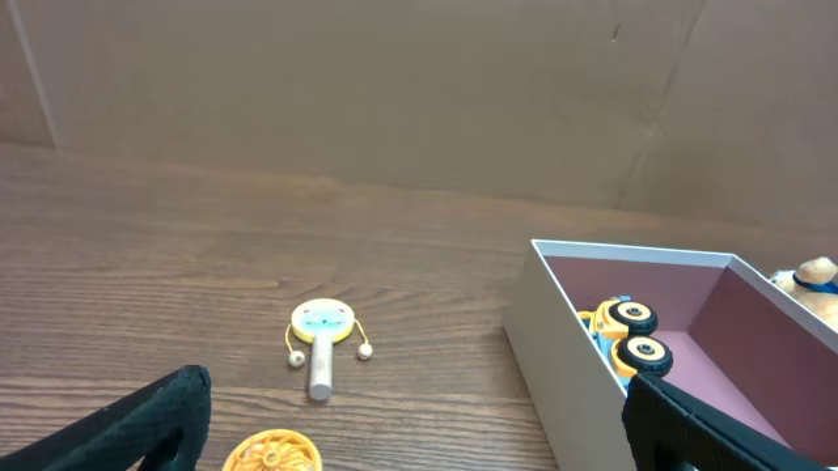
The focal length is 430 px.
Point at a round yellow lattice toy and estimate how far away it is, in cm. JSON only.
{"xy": [278, 450], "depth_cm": 22.7}
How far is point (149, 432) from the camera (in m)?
0.074
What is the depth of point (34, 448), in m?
0.059
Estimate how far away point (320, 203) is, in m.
0.540
